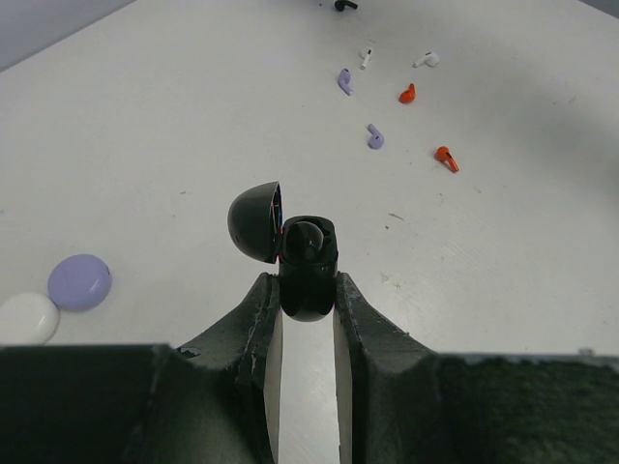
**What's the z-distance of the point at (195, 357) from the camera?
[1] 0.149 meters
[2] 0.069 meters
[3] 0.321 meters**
2

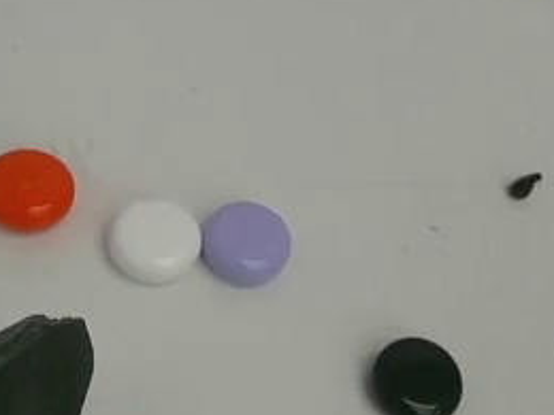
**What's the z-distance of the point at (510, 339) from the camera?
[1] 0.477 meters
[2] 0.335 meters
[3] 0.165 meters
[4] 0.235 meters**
1

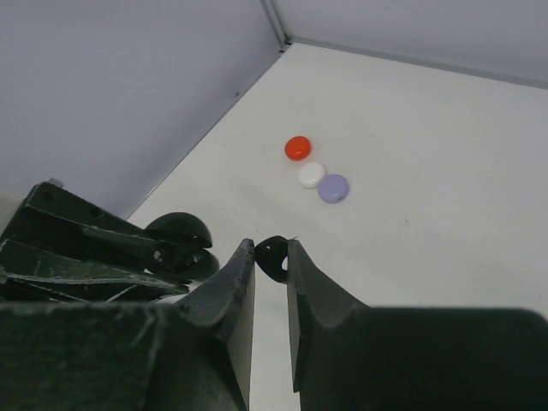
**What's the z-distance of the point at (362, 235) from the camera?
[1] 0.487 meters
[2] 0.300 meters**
1

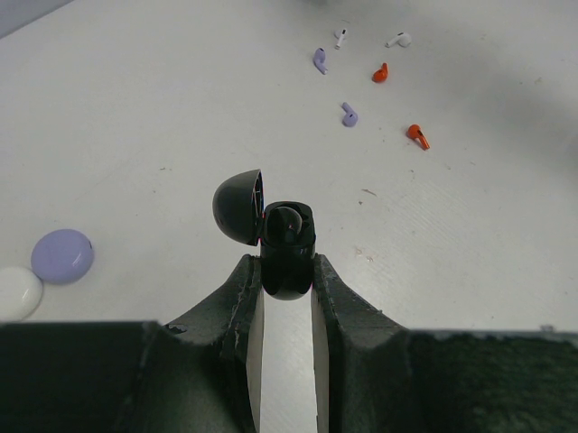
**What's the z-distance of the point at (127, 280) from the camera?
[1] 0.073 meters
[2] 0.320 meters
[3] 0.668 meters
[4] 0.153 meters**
2

